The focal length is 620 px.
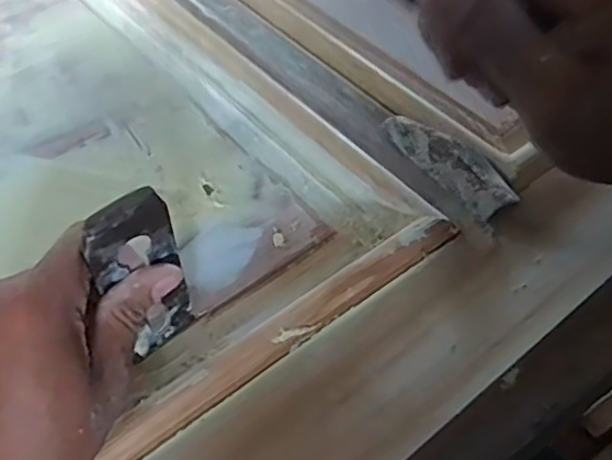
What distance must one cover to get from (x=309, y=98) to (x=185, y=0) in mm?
189

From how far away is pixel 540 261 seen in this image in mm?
395

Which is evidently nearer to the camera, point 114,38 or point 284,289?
point 284,289

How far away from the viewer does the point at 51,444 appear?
0.25m

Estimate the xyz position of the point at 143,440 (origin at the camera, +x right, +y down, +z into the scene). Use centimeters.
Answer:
(-8.1, 10.6, 31.9)

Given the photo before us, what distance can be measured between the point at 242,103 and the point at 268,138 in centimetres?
4.7

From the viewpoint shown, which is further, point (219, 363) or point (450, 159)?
point (450, 159)

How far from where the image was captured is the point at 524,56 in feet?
0.71

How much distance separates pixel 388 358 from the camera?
36.1 centimetres

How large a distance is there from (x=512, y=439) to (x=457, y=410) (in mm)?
82

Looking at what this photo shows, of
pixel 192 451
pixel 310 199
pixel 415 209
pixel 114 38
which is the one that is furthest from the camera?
pixel 114 38

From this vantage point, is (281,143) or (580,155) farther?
(281,143)

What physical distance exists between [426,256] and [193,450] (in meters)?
0.18

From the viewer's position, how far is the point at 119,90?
0.54 meters

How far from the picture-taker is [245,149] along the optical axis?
493 millimetres

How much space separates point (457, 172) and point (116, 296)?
24.6 cm

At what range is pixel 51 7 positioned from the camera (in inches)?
24.73

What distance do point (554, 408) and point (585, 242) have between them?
110mm

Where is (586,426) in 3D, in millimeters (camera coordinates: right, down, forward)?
(497, 346, 1073)

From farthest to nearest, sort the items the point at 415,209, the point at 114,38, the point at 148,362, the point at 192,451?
the point at 114,38
the point at 415,209
the point at 148,362
the point at 192,451

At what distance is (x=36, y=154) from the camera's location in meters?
0.48

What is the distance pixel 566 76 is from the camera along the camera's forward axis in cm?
21.4

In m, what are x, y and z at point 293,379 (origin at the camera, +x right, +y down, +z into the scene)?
(-0.006, 0.084, 0.350)
